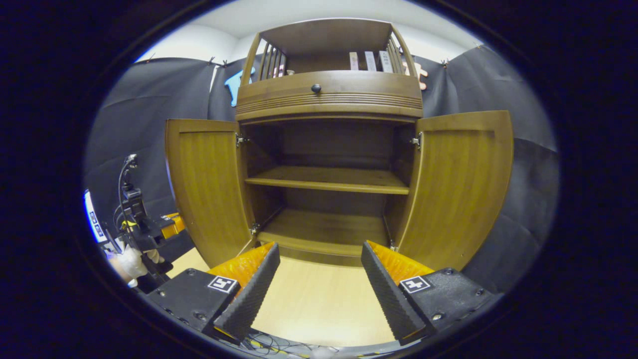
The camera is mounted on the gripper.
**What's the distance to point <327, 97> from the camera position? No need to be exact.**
0.36 m.

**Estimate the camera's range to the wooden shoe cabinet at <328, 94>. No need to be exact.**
0.36 m.

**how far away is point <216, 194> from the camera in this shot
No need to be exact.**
0.39 m.

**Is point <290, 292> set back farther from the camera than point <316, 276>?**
No.

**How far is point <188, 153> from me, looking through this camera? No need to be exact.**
0.28 m.

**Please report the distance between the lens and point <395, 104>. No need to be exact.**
0.33 m.

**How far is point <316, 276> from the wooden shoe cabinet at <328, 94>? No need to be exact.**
0.68 m.

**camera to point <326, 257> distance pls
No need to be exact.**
0.62 m.

